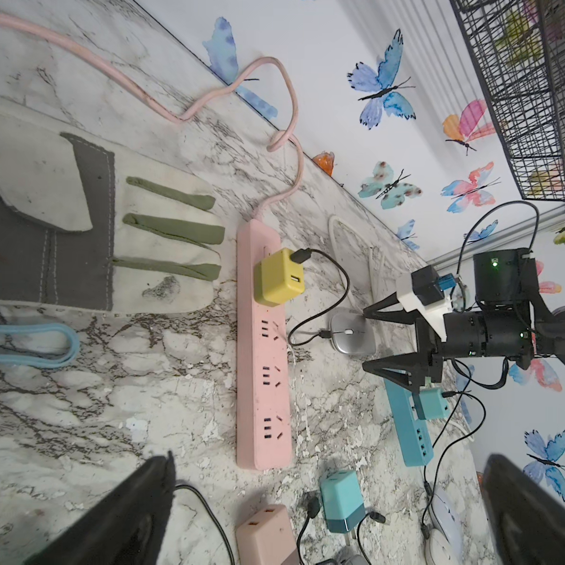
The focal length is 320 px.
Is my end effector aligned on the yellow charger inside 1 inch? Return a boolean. False
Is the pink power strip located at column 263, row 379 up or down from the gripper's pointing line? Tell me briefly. Move the gripper down.
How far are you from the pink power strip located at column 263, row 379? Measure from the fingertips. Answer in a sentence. The distance separating the pink power strip from the fingertips is 7.9 inches.
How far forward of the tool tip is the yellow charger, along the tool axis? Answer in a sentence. In the pointing direction, the distance still to close between the jaws and the yellow charger is 7.9 inches.
